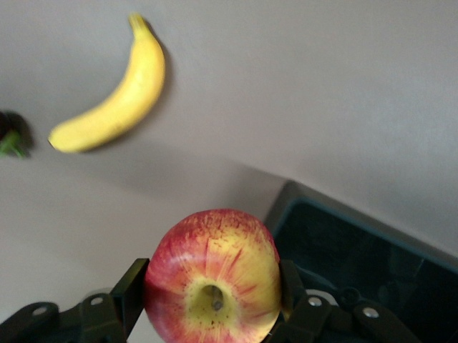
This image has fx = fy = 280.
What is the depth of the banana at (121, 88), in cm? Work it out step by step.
True size ~ 16.2 cm
Edges: (79, 152), (155, 39)
Apparent size = sqrt((155 - 79)**2 + (152 - 39)**2) = 136 px
Distance = focal length * true size / apparent size = 280 * 16.2 / 136 = 33.4 cm
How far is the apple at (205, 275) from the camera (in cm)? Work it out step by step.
True size ~ 6.4 cm
Edges: (145, 275), (279, 275)
Apparent size = 279 - 145 = 134 px
Distance = focal length * true size / apparent size = 280 * 6.4 / 134 = 13.4 cm
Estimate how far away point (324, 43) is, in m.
0.31
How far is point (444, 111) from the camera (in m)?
0.31
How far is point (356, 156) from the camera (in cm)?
33.5
